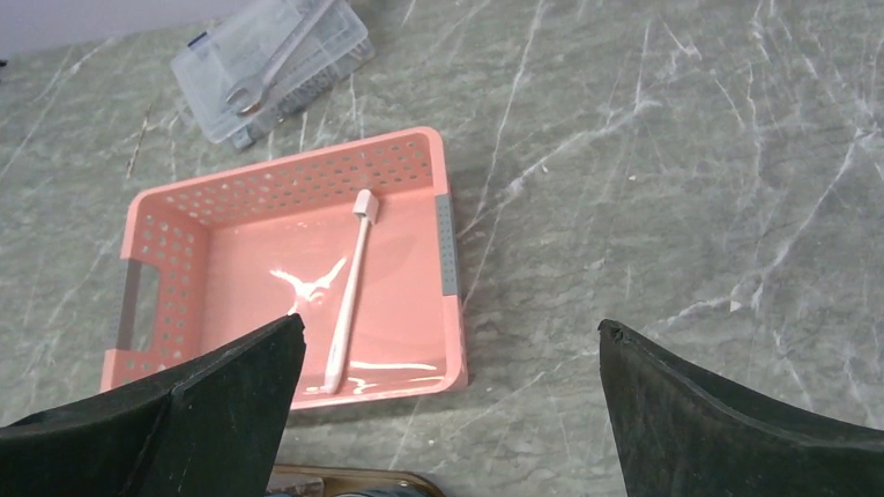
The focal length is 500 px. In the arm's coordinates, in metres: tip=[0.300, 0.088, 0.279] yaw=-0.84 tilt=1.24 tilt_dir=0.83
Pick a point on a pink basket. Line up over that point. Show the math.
Pink basket: at (242, 232)
Spot straight below the gripper: (549, 405)
Error right in the picture ≈ -0.303 m
Error up in the picture ≈ 0.175 m
Picture right, in the arm's axes = (cos(yaw), sin(yaw)) = (cos(-0.84), sin(-0.84)) = (0.667, -0.745)
Picture up, in the arm's axes = (-sin(yaw), cos(yaw)) = (0.745, 0.667)
Move = error right * picture right + error up * picture up = -0.303 * (0.667, -0.745) + 0.175 * (0.745, 0.667) = (-0.072, 0.342) m
Target = tip + move = (0.300, 0.088) + (-0.072, 0.342) = (0.228, 0.430) m
Distance to move = sqrt((-0.072)^2 + 0.342^2) = 0.349 m
Lined up already (within 0.02 m)? 0.349 >= 0.02, so no
